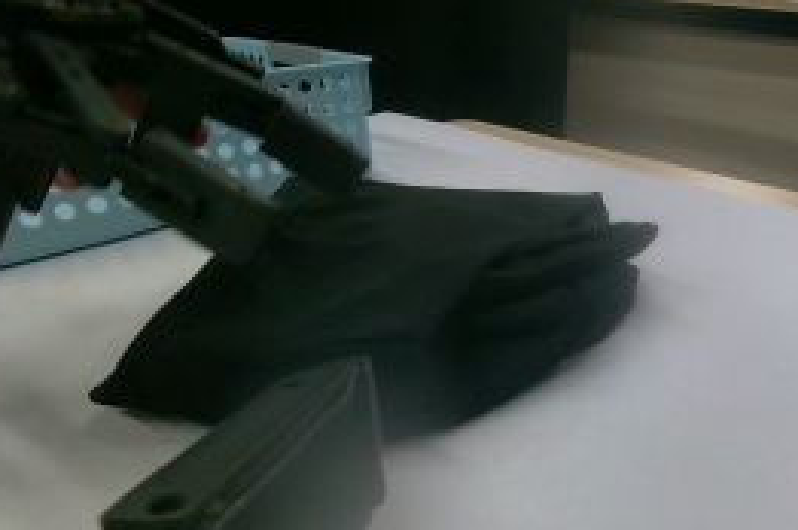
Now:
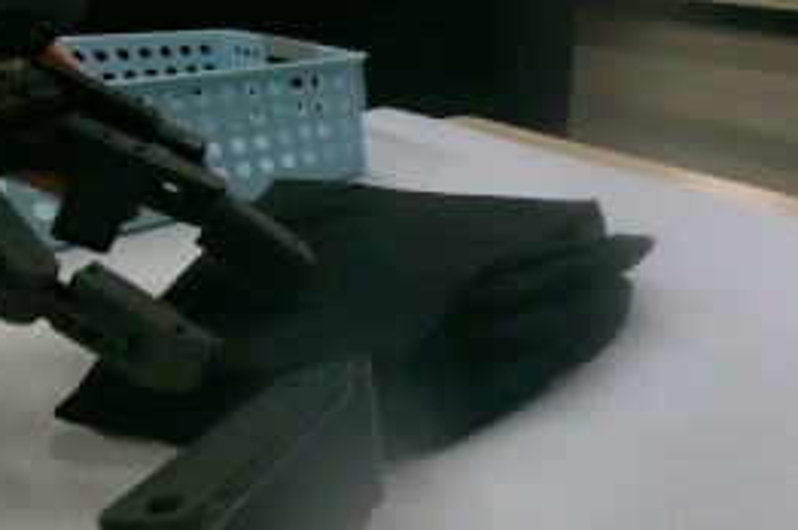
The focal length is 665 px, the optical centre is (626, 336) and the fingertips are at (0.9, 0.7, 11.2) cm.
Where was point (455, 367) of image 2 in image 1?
[471, 345]
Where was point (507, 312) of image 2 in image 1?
[520, 294]
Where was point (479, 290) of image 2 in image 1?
[494, 274]
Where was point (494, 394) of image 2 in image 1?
[509, 373]
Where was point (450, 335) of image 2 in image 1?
[466, 315]
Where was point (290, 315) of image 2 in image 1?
[310, 298]
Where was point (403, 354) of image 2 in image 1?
[423, 332]
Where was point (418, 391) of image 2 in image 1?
[437, 367]
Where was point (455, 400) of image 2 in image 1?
[472, 377]
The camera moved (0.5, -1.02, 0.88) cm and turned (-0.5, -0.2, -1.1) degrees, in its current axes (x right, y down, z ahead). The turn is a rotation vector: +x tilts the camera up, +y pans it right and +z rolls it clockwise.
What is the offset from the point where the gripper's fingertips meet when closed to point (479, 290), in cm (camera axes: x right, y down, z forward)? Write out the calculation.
Same point in image 1: (494, 274)
Lens distortion: small
Without the rotation = (494, 274) rotated by (0.5, 0.2, 1.1) degrees = (498, 266)
Parallax in y = 266 - 290 = -24 px
Pixels from centre = 266 - 336 = -70 px
Depth = (focal length * move down - pixels from centre * move ahead) / parallax = (665 * (-1.02) - (-70) * 0.88) / (-24) = (-678.3 - (-61.6)) / (-24) = -616.7 / (-24) = 25.7 cm
Right of the camera = (x - centre x) * depth / focal length = (479 - 626) * 25.7 / 665 = -5.7 cm
Down from the camera = (y - centre y) * depth / focal length = (290 - 336) * 25.7 / 665 = -1.8 cm
From the fingertips = (right, down, depth) - fingertips = (-5.7, -1.8, 25.7) - (0.9, 0.7, 11.2) = (-6.6, -2.5, 14.5) cm
Between the fingers? no
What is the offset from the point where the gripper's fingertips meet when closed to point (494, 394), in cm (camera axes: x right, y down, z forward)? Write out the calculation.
Same point in image 1: (509, 373)
Lens distortion: small
Without the rotation = (509, 373) rotated by (0.5, 0.2, 1.1) degrees = (511, 365)
Parallax in y = 365 - 394 = -29 px
Pixels from centre = 365 - 336 = 29 px
Depth = (focal length * move down - pixels from centre * move ahead) / parallax = (665 * (-1.02) - 29 * 0.88) / (-29) = (-678.3 - 25.52) / (-29) = -703.82 / (-29) = 24.3 cm
Right of the camera = (x - centre x) * depth / focal length = (494 - 626) * 24.3 / 665 = -4.8 cm
Down from the camera = (y - centre y) * depth / focal length = (394 - 336) * 24.3 / 665 = 2.1 cm
From the fingertips = (right, down, depth) - fingertips = (-4.8, 2.1, 24.3) - (0.9, 0.7, 11.2) = (-5.7, 1.4, 13.1) cm
Between the fingers? no
